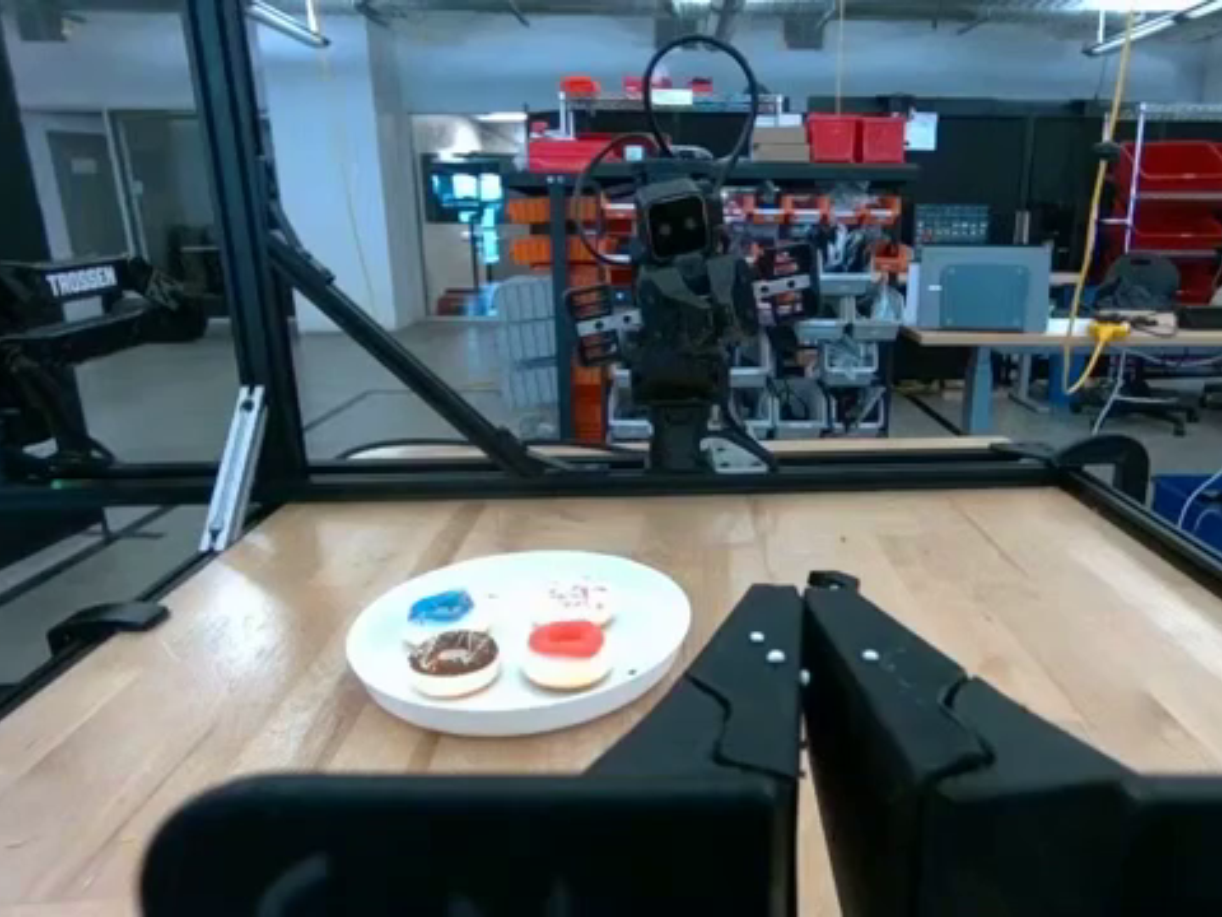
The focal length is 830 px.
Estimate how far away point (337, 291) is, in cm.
70.6
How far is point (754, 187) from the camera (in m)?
2.37
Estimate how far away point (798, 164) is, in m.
2.31
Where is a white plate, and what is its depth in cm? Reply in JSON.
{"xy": [512, 709], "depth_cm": 39.4}
